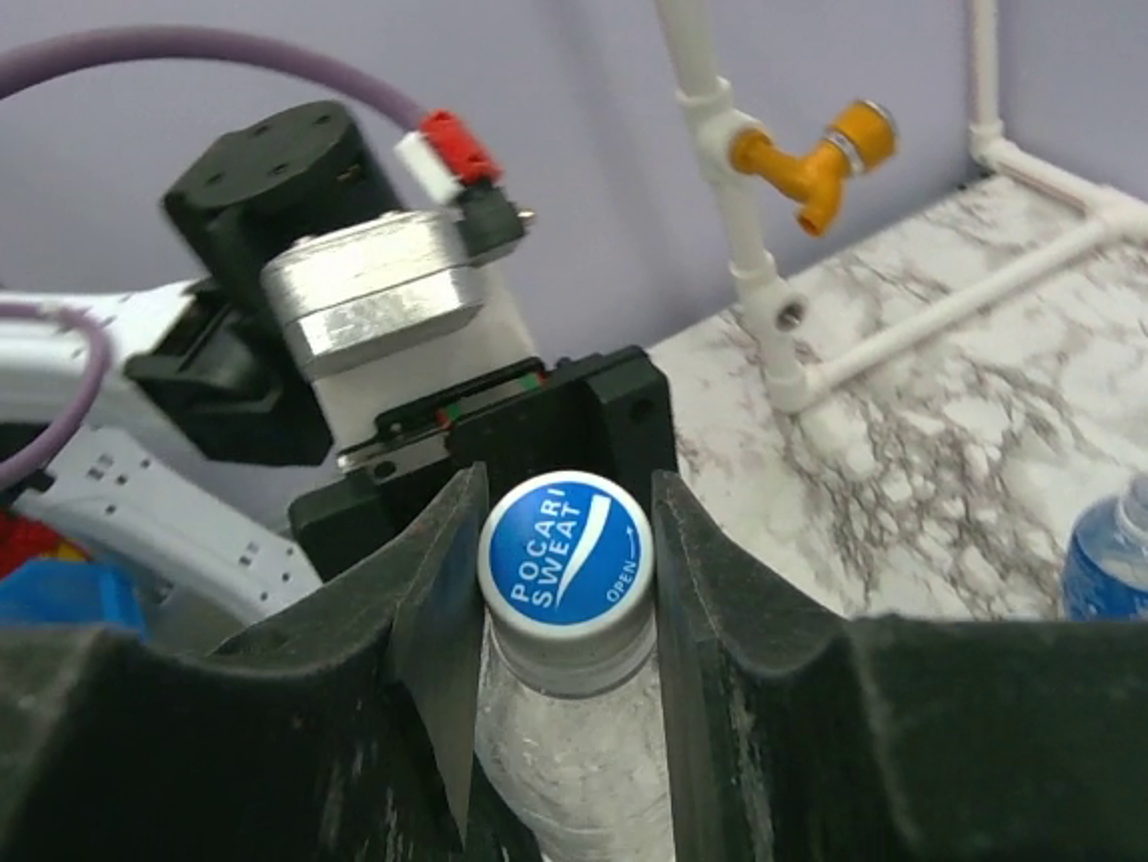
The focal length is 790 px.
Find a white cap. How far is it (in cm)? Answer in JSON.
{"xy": [565, 546], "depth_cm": 13.0}
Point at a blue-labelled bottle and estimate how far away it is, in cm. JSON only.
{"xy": [569, 732], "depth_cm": 15.8}
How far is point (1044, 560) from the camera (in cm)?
55.9
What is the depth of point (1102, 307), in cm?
69.2
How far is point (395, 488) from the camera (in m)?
0.21
